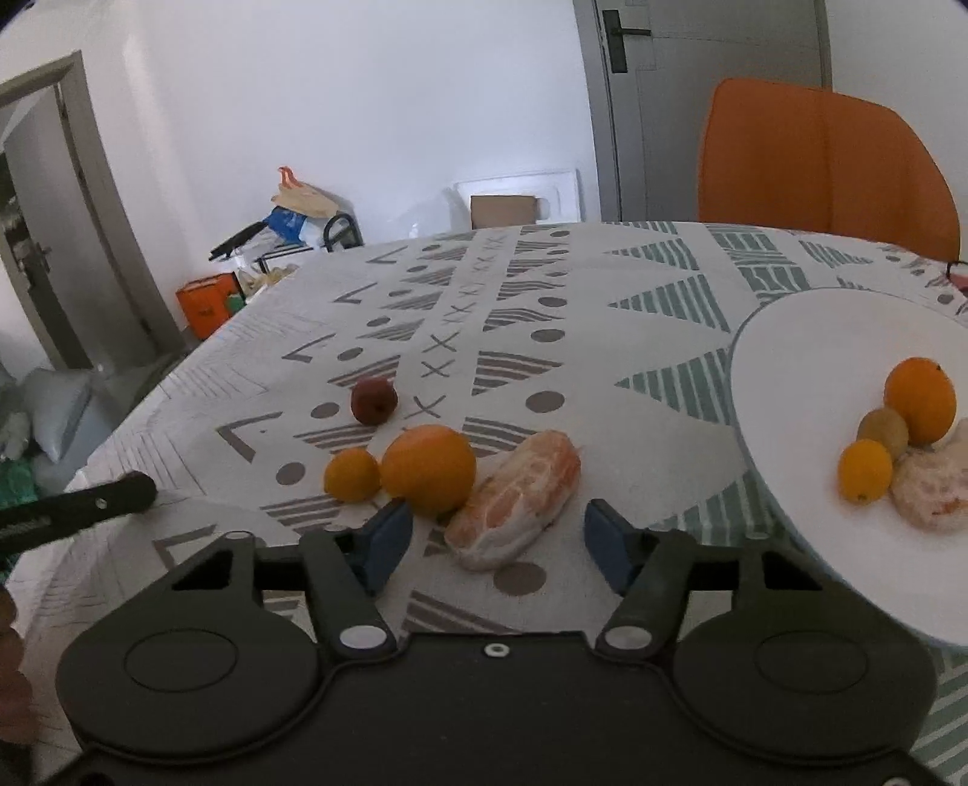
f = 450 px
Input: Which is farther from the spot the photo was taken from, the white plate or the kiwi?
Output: white plate
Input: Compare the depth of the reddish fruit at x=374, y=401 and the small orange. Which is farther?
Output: reddish fruit
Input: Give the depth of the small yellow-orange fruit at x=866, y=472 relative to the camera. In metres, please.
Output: 0.126
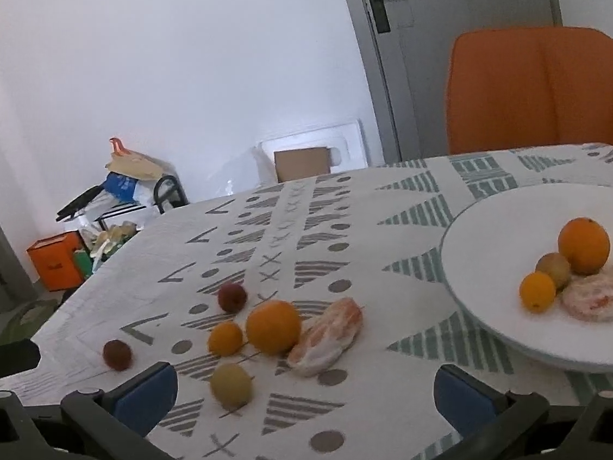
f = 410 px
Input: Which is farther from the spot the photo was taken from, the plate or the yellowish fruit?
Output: plate
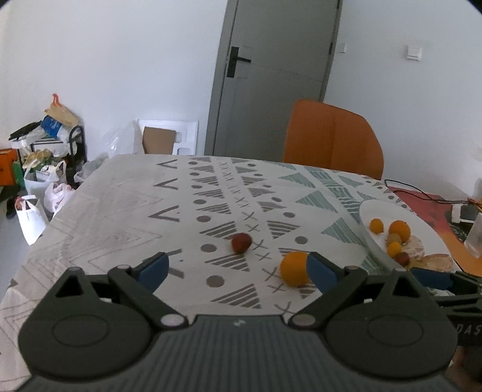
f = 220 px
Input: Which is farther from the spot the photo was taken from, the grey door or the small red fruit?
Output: grey door
